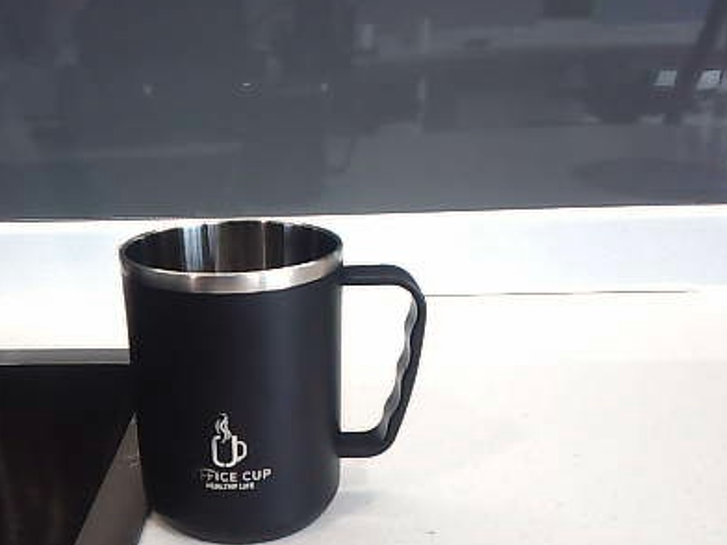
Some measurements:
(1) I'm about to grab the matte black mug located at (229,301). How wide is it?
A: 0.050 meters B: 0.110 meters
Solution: B
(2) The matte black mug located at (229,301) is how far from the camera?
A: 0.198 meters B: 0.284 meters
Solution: B
